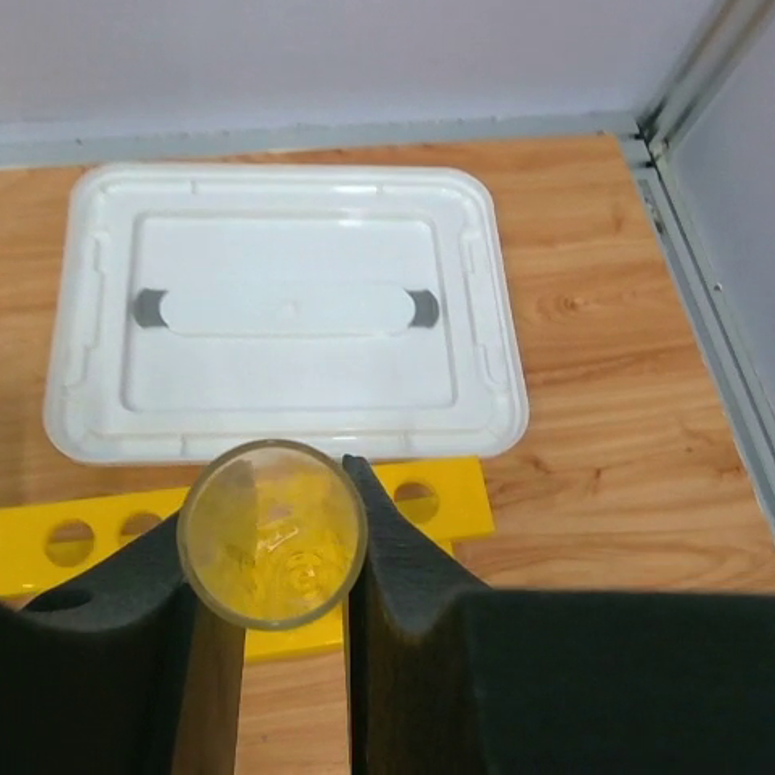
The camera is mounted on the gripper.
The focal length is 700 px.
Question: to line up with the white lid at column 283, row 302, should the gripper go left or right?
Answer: Left

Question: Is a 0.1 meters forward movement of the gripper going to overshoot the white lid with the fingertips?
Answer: No

